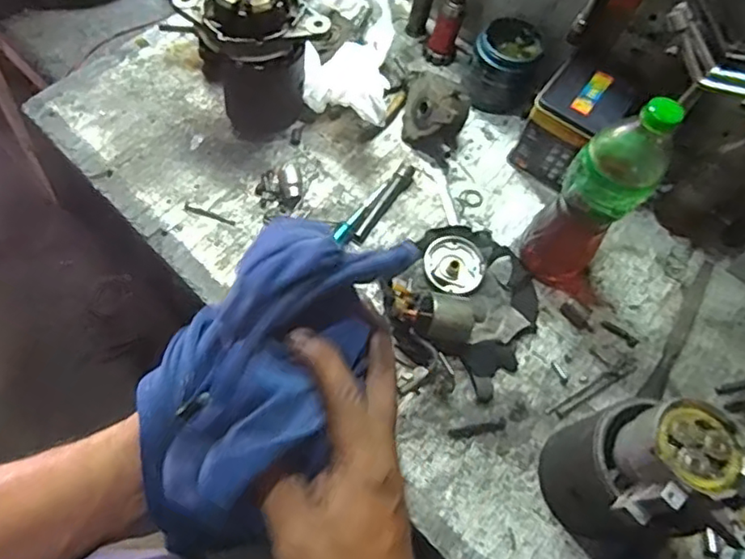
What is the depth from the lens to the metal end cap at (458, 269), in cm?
73.2
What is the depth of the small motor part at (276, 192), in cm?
77.7
